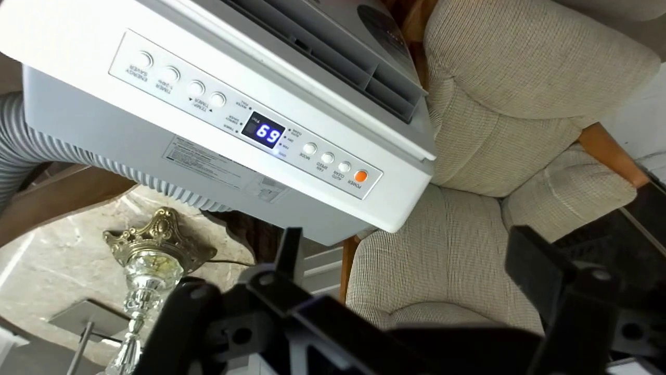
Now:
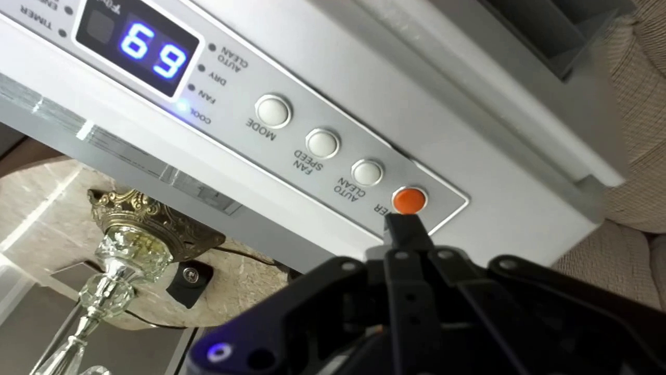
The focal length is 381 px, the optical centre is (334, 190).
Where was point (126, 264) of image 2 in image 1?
[152, 277]
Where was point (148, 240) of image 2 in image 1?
[163, 259]
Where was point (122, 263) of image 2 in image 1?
[149, 277]
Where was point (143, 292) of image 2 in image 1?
hidden
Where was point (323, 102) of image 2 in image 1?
[327, 143]
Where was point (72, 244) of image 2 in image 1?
[76, 285]
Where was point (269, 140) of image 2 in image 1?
[307, 160]
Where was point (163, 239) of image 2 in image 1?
[176, 256]
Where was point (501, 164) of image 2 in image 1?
[391, 157]
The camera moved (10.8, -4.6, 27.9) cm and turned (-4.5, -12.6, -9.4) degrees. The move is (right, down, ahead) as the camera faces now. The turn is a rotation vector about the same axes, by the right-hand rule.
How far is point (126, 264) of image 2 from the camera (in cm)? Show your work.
Same point in image 1: (152, 277)
Lens distortion: small
With the camera's turn undone = (152, 277) rotated by (4.5, 12.6, 9.4) degrees = (240, 219)
Parallax in x = 240 − 126 = 114 px
Pixels from centre = 240 − 334 = -94 px
Depth = (focal length × move right − pixels from centre × move ahead) / parallax = (381 × 10.8 − (-94) × 27.9) / 114 = (4114.8 − (-2622.6)) / 114 = 6737.4 / 114 = 59.1 cm
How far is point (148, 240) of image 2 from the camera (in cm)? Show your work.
Same point in image 1: (163, 259)
Lens distortion: small
With the camera's turn undone = (163, 259) rotated by (4.5, 12.6, 9.4) degrees = (251, 205)
Parallax in x = 251 − 148 = 103 px
Pixels from centre = 251 − 334 = -83 px
Depth = (focal length × move right − pixels from centre × move ahead) / parallax = (381 × 10.8 − (-83) × 27.9) / 103 = (4114.8 − (-2315.7)) / 103 = 6430.5 / 103 = 62.4 cm
